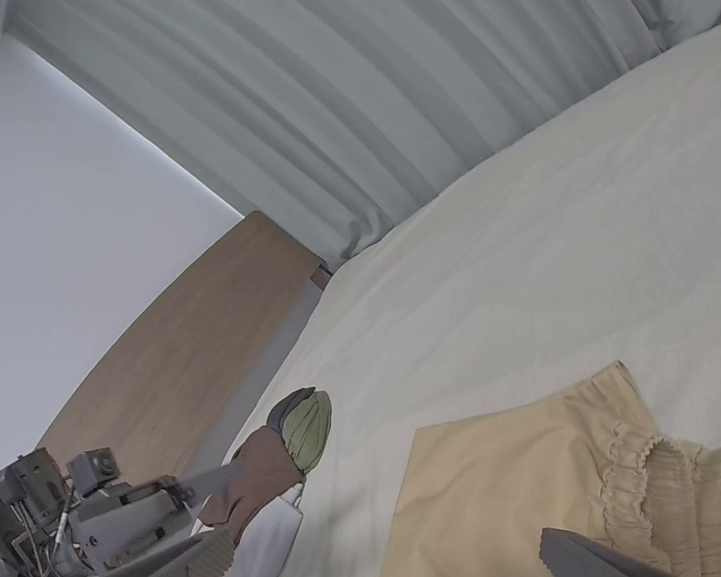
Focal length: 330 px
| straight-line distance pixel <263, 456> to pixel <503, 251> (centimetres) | 54.7 |
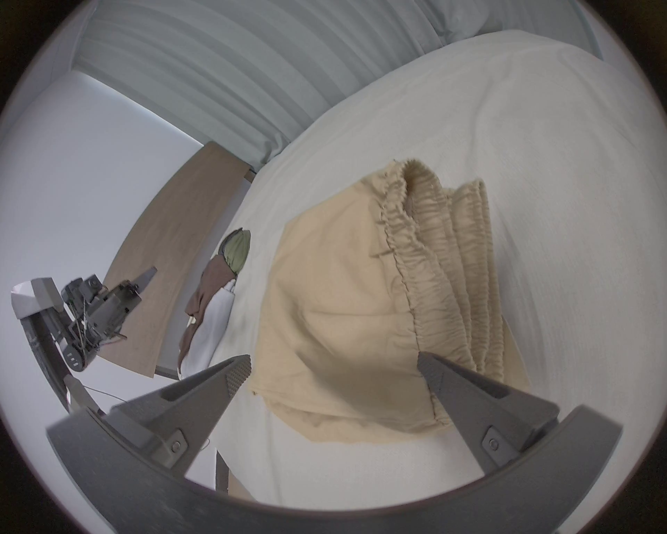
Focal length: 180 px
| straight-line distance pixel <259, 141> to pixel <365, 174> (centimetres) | 122.0 |
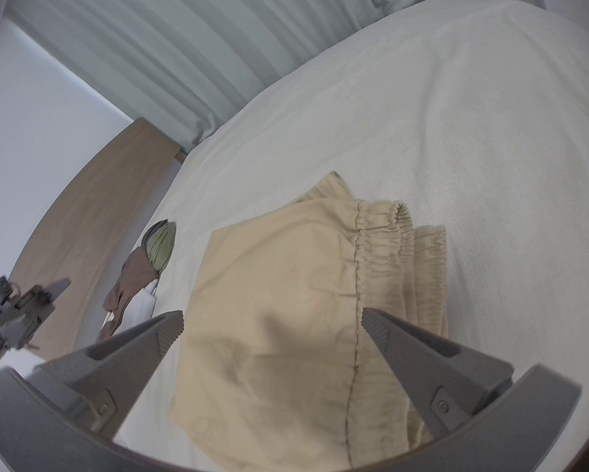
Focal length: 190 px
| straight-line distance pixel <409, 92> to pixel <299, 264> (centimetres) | 28.2 |
